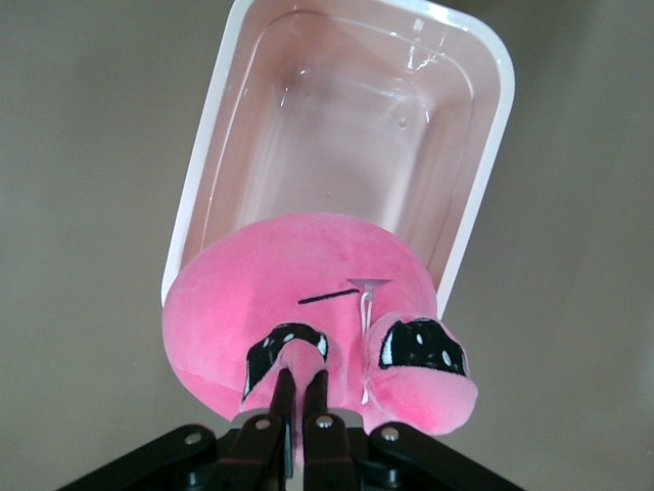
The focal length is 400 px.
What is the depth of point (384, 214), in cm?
45.8
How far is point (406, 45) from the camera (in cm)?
37.8
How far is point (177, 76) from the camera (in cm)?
43.2
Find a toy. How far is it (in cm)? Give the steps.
Pixel: (305, 294)
Opposite edges: (165, 307), (447, 329)
Apparent size = √((447 - 165)² + (329 - 307)²) = 283 px
Actual size ≈ 14.4 cm
Depth = focal length · actual size / apparent size = 400 · 14.4 / 283 = 20.4 cm
